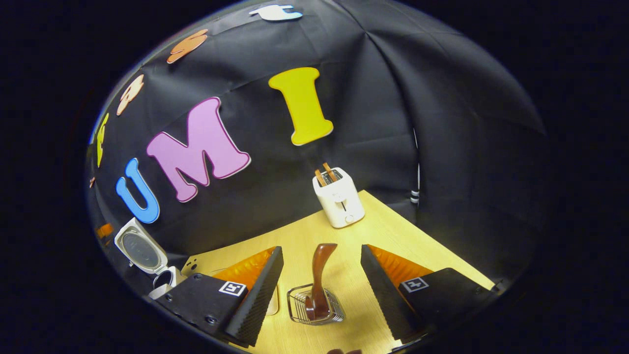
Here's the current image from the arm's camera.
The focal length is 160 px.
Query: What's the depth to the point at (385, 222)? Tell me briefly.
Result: About 44.0 centimeters.
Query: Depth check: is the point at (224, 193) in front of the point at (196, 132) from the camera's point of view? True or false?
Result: False
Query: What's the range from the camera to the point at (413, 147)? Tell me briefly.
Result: That's 52.5 centimeters.
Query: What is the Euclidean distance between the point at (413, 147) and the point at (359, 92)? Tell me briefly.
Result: About 31.7 centimeters, straight-line.
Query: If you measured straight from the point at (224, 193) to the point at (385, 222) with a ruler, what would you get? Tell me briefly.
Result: Around 57.2 centimeters.
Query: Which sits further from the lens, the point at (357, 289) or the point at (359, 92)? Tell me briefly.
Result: The point at (359, 92) is the farther one.
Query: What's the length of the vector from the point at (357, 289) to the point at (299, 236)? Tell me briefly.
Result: That's roughly 33.2 centimeters.
